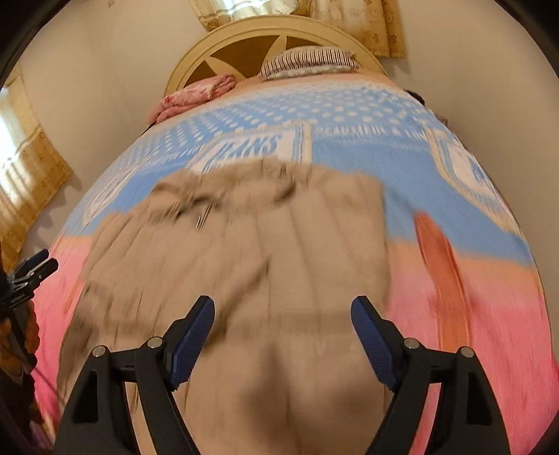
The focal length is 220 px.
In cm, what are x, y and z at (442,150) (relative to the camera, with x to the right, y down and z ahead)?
(34.9, -19.6, 34.1)

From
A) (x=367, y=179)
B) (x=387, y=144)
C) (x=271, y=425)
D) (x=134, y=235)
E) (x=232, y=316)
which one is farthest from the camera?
(x=387, y=144)

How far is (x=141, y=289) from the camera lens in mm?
243

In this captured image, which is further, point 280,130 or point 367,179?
point 280,130

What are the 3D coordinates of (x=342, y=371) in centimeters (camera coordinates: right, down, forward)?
(4.7, 10.1, 14.0)

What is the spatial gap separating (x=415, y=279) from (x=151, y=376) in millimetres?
242

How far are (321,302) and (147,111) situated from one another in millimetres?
2452

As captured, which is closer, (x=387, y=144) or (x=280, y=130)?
(x=387, y=144)

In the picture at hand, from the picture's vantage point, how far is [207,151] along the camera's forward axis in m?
0.536

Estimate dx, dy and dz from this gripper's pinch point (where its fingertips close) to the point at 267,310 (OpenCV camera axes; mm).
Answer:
(-15, 28, 61)

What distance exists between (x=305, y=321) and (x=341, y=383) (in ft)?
0.201

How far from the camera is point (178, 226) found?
0.330 m

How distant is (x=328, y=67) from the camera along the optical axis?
36.71 inches

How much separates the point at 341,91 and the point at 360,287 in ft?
2.657

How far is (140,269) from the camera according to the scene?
26.8cm

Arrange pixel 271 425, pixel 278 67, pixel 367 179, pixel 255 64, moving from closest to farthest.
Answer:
pixel 271 425, pixel 367 179, pixel 278 67, pixel 255 64

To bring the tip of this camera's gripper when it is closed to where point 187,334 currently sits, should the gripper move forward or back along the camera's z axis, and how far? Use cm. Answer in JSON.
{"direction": "back", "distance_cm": 5.3}

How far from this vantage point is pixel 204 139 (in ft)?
1.973

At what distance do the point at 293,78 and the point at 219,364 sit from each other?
1.335 m

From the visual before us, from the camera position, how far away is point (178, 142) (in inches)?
26.41

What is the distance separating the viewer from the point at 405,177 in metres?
0.310

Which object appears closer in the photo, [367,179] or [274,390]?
[274,390]

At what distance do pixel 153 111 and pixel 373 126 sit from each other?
142.5 centimetres

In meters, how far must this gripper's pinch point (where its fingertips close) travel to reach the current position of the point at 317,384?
0.078

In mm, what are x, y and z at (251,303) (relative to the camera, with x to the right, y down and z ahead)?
(-30, 61, 201)

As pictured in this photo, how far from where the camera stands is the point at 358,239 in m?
0.207

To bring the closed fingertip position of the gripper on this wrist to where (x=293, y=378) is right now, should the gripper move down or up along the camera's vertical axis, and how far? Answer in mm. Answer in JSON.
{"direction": "down", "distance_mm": 70}
